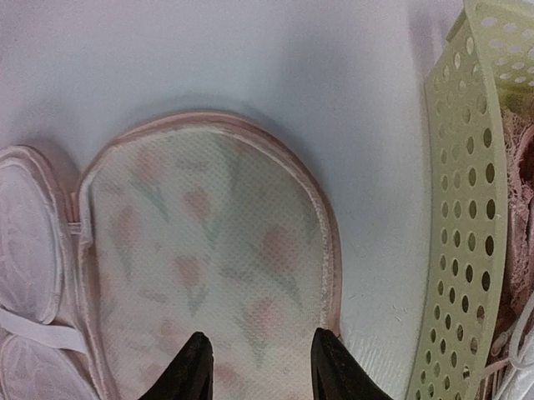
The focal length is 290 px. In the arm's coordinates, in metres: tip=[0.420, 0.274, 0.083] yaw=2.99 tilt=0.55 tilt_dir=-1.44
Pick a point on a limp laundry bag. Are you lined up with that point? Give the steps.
Limp laundry bag: pixel (195, 227)
Spot straight below the gripper: (283, 292)
Error right in the picture ~ -0.056 m
Error up in the picture ~ 0.041 m
Picture right, in the arm's axes = (cos(yaw), sin(yaw)) = (cos(2.99), sin(2.99)) = (-0.989, 0.151)
Picture up, in the arm's axes = (-sin(yaw), cos(yaw)) = (-0.151, -0.989)
Move = error right * picture right + error up * picture up = -0.056 * (-0.989, 0.151) + 0.041 * (-0.151, -0.989) = (0.049, -0.049) m
Goal = tip + move = (0.420, 0.274) + (0.049, -0.049) = (0.469, 0.225) m
Distance to move = sqrt(0.049**2 + (-0.049)**2) = 0.069 m
Lined up (within 0.02 m)? 0.069 >= 0.02, so no
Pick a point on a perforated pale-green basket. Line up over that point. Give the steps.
Perforated pale-green basket: pixel (485, 64)
Spot straight below the gripper: (283, 292)
Error right in the picture ~ 0.092 m
Error up in the picture ~ 0.105 m
Picture right, in the arm's axes = (cos(yaw), sin(yaw)) = (cos(2.99), sin(2.99)) = (-0.989, 0.151)
Picture up, in the arm's axes = (-sin(yaw), cos(yaw)) = (-0.151, -0.989)
Move = error right * picture right + error up * picture up = 0.092 * (-0.989, 0.151) + 0.105 * (-0.151, -0.989) = (-0.107, -0.090) m
Goal = tip + move = (0.420, 0.274) + (-0.107, -0.090) = (0.313, 0.184) m
Distance to move = sqrt((-0.107)**2 + (-0.090)**2) = 0.140 m
Lined up before moving (within 0.02 m)? 0.140 >= 0.02, so no
